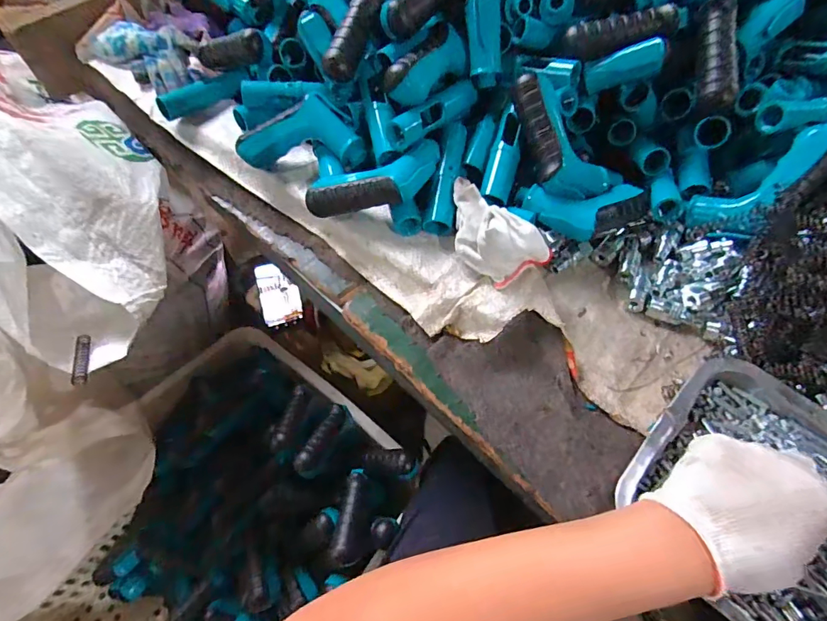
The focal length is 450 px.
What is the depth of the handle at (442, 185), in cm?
46.3
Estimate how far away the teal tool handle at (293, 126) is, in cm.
49.7
